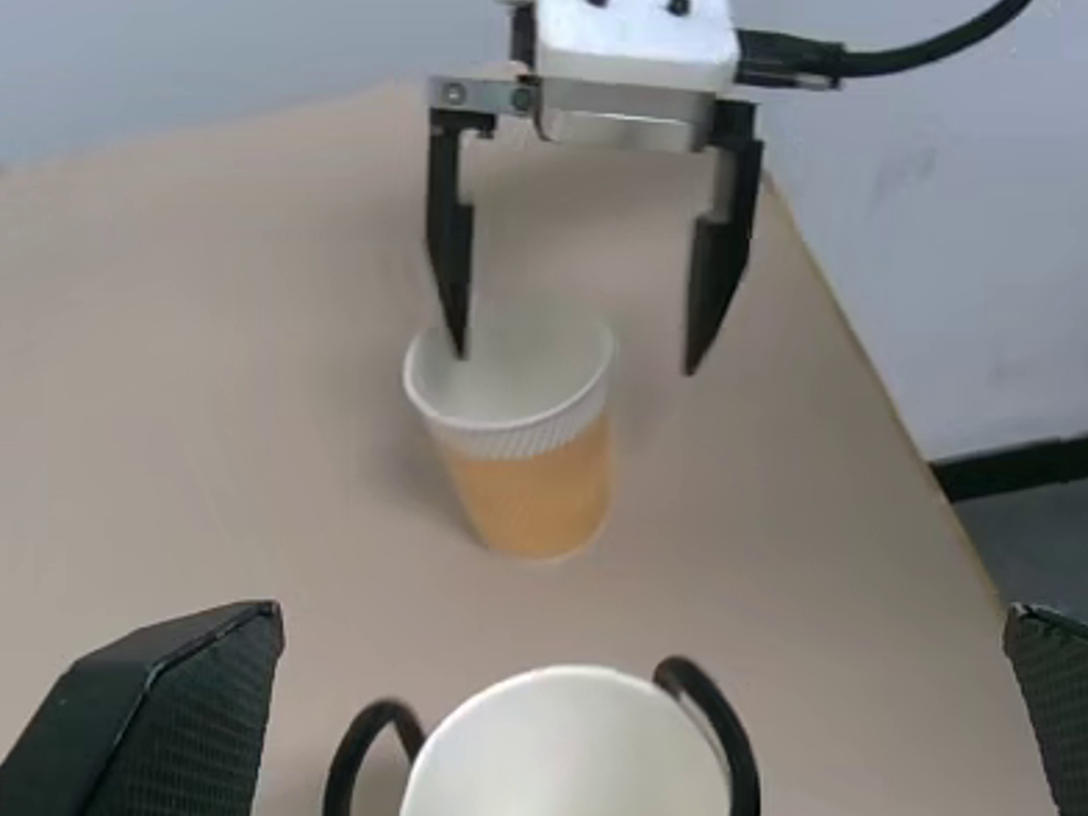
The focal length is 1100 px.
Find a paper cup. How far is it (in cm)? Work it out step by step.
Pixel: (512, 412)
Edges: (506, 553), (511, 306)
Span in the image = √((511 - 506)² + (553 - 306)²) = 247 px
Real span ≈ 9.1 cm
Distance = focal length × real span / span in the image = 1100 × 9.1 / 247 = 40.5 cm
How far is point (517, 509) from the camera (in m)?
0.394
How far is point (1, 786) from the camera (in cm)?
6.7
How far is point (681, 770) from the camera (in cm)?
26.6
